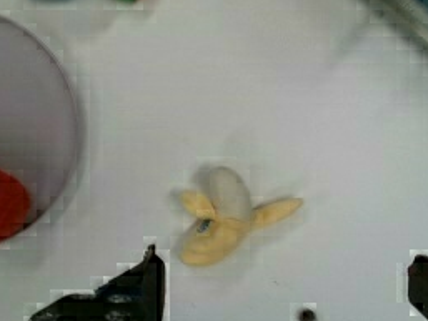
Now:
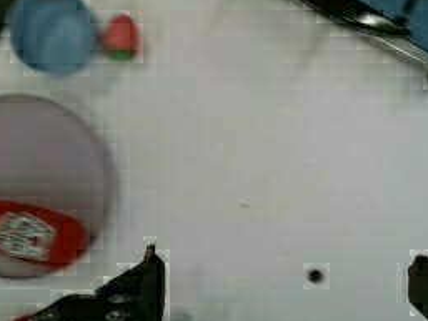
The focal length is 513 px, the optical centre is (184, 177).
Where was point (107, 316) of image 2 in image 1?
on the gripper
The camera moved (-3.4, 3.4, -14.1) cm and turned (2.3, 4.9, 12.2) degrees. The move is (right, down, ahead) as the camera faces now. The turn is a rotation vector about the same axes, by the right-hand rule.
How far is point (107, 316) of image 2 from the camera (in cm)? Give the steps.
Match in image 1: it moves with the camera, so can't triangulate
Depth: about 11.5 cm
